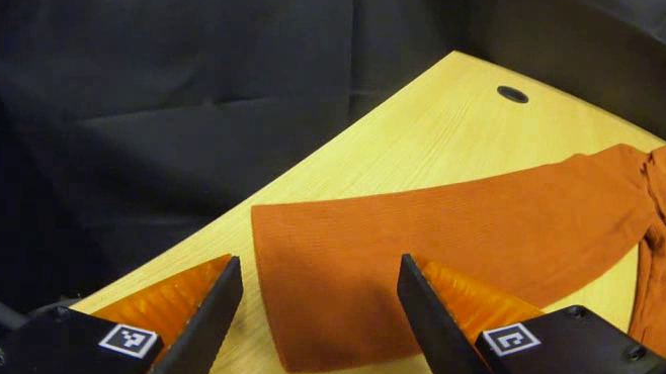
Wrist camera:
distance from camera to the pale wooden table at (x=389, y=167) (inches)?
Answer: Approximately 10 inches.
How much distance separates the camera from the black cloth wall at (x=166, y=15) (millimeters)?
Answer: That's 405 millimeters.
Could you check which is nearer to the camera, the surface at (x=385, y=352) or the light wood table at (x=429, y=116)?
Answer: That would be the surface at (x=385, y=352).
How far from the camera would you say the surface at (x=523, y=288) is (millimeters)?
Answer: I'd say 176 millimeters.
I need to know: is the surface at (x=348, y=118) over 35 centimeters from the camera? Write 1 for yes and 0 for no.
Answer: 1
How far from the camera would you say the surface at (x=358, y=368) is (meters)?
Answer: I'd estimate 0.14 meters.
